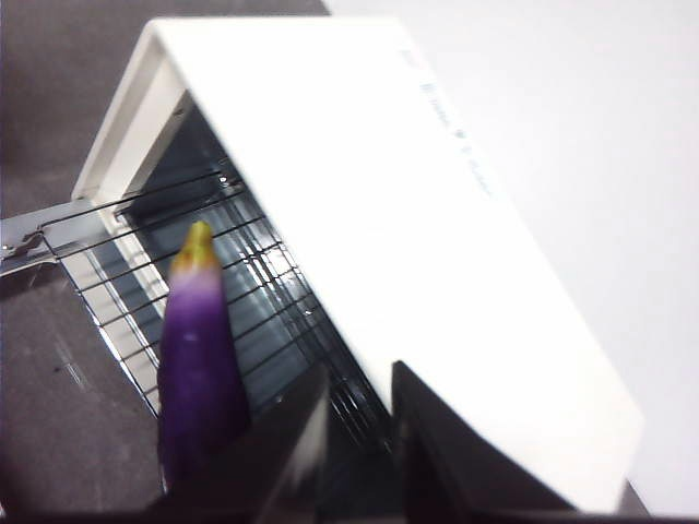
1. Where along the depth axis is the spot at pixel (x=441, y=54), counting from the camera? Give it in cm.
61.8 cm
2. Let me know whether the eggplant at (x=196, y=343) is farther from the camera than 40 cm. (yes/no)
no
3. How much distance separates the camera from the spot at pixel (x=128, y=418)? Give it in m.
0.337 m
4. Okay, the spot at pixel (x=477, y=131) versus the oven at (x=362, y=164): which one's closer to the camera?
the oven at (x=362, y=164)
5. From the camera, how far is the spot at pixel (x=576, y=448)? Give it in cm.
29.1 cm
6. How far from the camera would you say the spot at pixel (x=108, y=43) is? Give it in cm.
45.0 cm
